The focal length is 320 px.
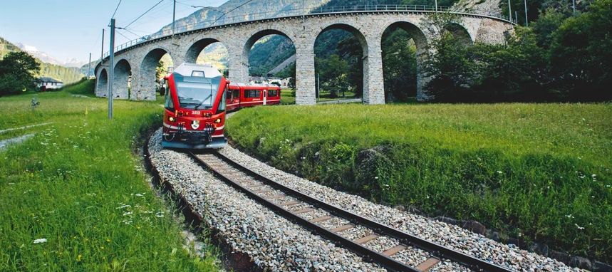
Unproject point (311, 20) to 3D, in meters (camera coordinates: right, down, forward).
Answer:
(0.59, -12.07, 33.34)

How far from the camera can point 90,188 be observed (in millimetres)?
5793

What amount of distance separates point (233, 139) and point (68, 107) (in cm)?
1794

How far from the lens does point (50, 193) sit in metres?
5.52

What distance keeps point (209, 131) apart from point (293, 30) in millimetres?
24535

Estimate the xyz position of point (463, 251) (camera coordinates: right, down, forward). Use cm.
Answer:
(252, 185, 512)

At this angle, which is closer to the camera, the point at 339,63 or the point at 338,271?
the point at 338,271

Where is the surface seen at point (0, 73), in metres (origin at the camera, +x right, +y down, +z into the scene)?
(-59.51, -12.14, 62.25)

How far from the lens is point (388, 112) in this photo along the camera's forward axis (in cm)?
1742

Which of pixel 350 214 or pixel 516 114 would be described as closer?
pixel 350 214

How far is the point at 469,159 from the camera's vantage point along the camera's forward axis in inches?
296

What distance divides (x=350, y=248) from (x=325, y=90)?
51802mm

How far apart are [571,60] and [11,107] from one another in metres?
42.2

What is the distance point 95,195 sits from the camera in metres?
5.33

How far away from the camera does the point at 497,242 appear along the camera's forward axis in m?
5.56

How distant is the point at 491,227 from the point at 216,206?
17.4 ft

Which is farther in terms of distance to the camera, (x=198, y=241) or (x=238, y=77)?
(x=238, y=77)

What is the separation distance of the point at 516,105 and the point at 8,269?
22616 mm

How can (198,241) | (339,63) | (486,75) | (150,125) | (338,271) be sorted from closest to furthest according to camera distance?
(338,271) < (198,241) < (150,125) < (486,75) < (339,63)

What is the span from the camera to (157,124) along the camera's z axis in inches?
766

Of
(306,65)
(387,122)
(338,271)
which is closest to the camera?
(338,271)

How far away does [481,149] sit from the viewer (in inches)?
306

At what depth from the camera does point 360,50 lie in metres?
39.7
